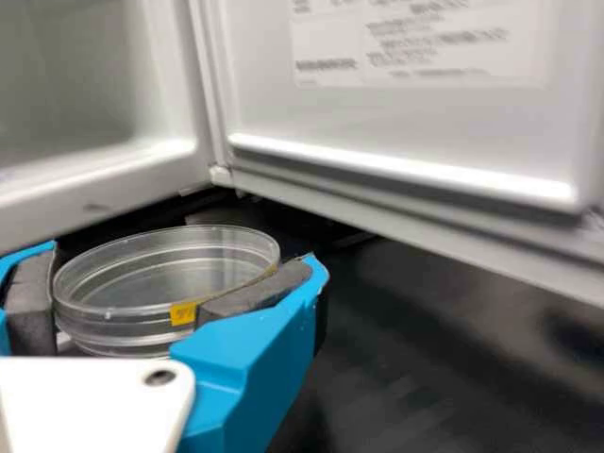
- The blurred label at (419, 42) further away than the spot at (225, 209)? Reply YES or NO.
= NO
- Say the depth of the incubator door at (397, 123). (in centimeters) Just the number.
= 21.6
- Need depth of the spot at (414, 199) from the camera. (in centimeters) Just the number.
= 22.1
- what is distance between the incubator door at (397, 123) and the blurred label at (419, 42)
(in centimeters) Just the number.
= 3.9
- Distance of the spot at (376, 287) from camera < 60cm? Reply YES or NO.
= YES
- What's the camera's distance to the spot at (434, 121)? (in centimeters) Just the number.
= 20.0
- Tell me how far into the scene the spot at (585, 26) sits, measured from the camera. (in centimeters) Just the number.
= 14.4
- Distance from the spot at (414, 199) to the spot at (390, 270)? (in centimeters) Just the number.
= 7.8
